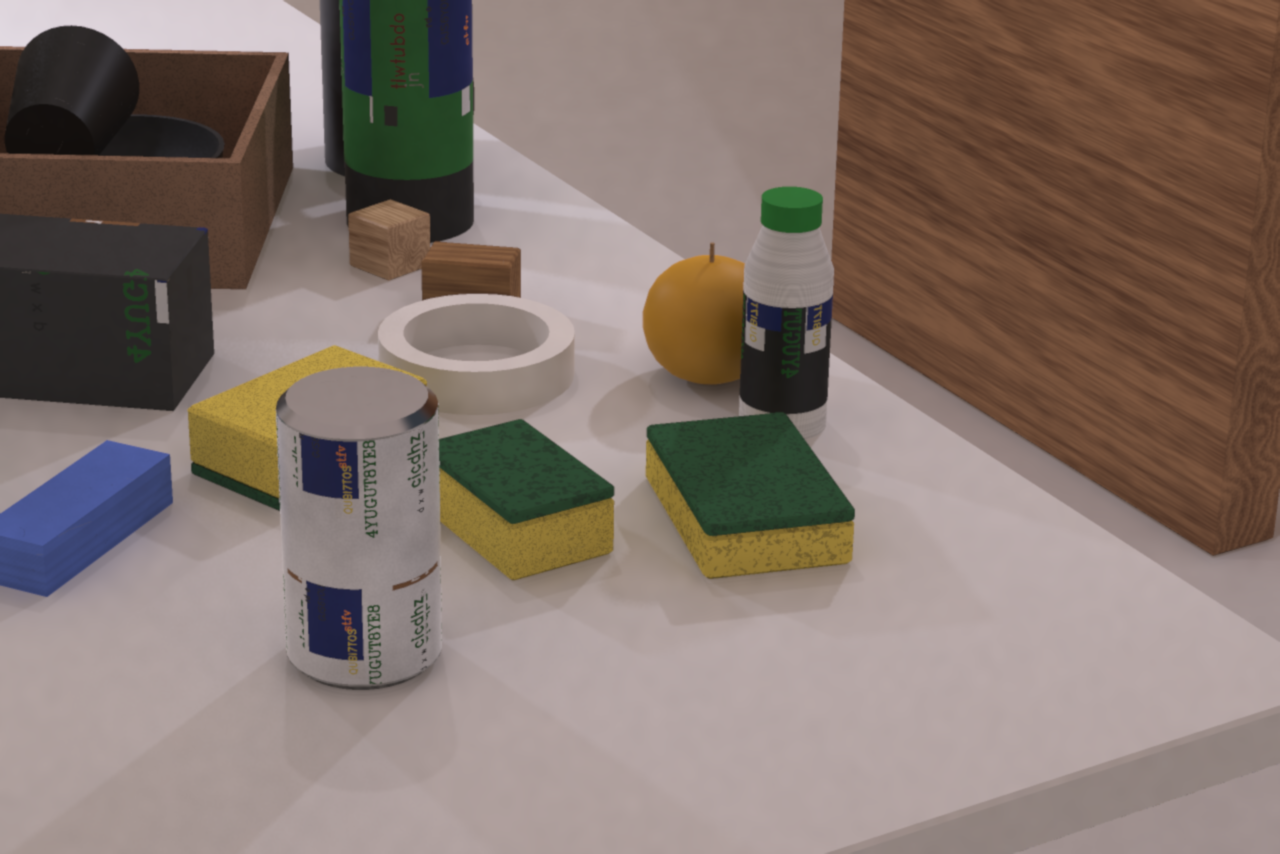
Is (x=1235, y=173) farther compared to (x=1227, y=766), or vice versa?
(x=1235, y=173)

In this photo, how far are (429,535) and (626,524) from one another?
0.175 metres

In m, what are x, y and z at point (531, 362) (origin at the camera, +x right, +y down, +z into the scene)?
(-0.055, -0.033, 1.392)

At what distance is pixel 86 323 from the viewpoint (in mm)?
1374

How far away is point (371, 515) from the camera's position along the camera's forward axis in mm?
1106

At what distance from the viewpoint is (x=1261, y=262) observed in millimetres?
2484

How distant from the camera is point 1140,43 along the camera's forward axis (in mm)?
2544

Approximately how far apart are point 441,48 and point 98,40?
0.673 ft

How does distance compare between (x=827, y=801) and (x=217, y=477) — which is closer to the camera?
(x=827, y=801)

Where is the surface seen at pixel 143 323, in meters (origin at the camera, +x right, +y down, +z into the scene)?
(-0.248, -0.052, 1.369)

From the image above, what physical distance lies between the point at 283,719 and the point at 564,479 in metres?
0.193

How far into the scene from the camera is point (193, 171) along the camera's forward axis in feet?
4.941

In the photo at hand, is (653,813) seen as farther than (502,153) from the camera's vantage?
No

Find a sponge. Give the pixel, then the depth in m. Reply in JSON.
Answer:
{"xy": [523, 500], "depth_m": 1.228}

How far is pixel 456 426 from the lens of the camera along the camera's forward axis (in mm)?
1378

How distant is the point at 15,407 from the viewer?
1.390m

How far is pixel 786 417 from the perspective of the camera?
1328 mm

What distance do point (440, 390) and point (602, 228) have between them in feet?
0.898
